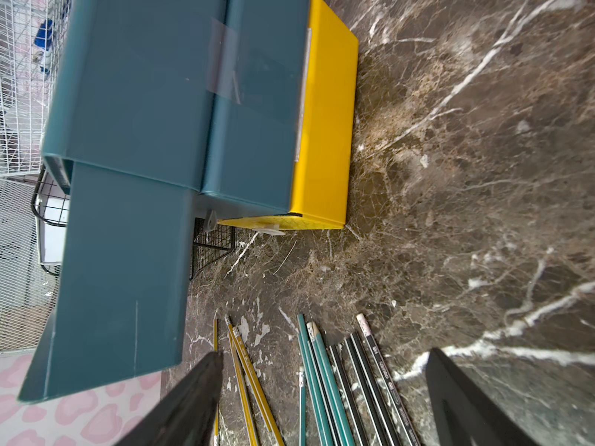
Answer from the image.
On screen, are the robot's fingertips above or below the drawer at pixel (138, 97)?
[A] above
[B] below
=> B
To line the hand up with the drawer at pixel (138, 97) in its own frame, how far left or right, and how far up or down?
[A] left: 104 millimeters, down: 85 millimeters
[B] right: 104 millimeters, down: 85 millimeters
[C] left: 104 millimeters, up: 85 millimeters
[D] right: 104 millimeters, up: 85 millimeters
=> C
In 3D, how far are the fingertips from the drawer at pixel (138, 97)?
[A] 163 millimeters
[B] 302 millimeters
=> A
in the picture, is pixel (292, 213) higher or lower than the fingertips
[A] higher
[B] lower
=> A
